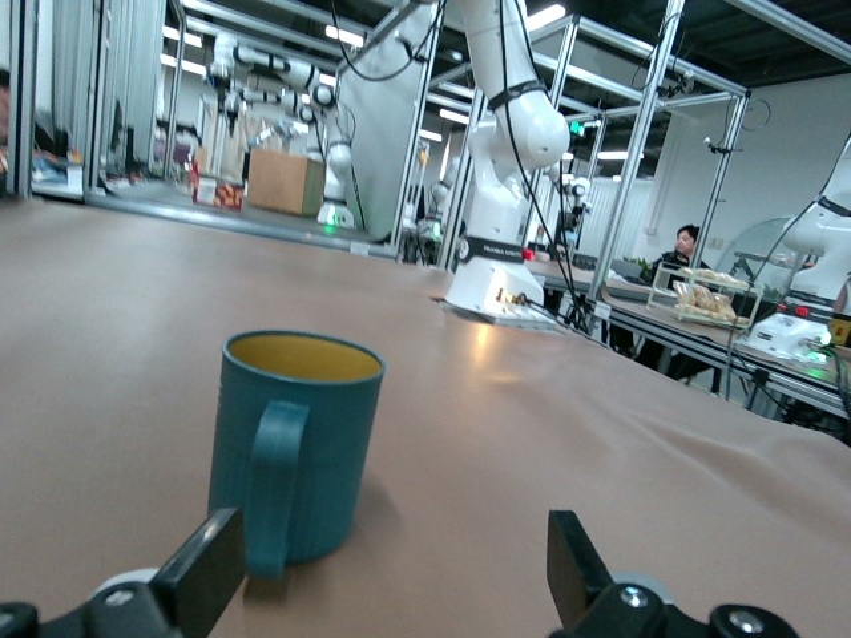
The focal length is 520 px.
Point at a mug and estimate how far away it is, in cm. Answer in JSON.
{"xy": [299, 391], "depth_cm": 22.7}
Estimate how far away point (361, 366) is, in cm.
28.9
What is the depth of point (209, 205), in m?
2.187
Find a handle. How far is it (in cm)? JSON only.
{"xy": [275, 448], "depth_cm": 20.9}
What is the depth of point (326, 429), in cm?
23.6
